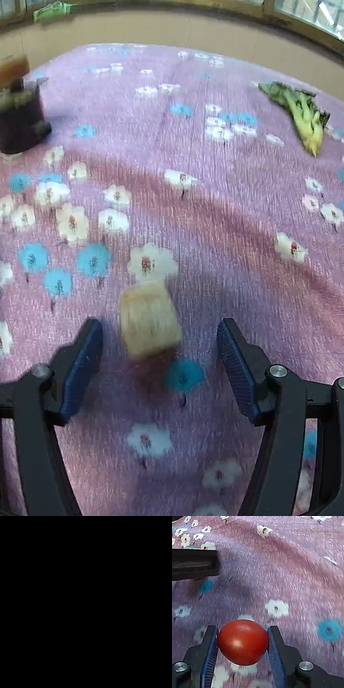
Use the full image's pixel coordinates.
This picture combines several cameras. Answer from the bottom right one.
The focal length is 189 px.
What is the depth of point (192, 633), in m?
0.177
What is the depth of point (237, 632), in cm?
10.8
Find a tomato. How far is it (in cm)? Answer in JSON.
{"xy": [243, 643], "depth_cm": 10.4}
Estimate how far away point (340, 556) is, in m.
0.175
